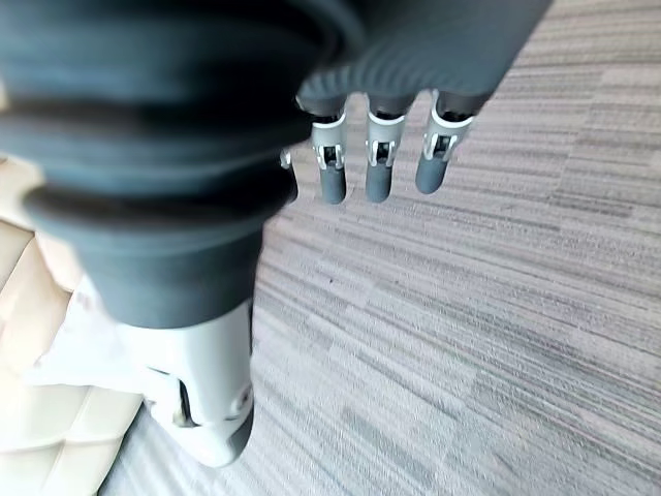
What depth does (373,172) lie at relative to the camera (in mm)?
164

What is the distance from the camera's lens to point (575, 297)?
51.2 cm

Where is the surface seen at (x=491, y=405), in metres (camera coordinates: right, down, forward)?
(0.284, 0.228, 0.527)

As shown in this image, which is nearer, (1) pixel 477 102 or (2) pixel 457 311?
(1) pixel 477 102

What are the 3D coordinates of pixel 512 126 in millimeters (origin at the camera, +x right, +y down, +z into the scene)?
(388, -269, 640)

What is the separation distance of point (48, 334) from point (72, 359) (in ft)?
0.246

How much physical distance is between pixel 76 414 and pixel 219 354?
44.66 inches

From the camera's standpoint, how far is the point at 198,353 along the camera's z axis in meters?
0.068

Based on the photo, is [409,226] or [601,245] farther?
[409,226]

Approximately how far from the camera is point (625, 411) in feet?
1.449

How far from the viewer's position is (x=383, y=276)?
2.286ft

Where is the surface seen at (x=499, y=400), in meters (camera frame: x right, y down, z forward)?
(0.295, 0.218, 0.523)

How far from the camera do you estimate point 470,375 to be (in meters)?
0.555

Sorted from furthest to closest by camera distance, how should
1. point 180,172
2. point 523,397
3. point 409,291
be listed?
point 409,291 > point 523,397 > point 180,172

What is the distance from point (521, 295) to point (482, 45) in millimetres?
581

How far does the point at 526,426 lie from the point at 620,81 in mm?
609

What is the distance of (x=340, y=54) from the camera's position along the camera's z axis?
0.066 metres

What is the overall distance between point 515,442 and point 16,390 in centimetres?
106.6

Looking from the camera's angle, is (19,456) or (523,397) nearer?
(523,397)

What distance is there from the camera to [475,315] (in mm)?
579

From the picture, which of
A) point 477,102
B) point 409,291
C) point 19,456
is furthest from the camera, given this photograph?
point 19,456

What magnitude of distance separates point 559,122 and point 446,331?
1.426 feet

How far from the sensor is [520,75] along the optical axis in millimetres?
662
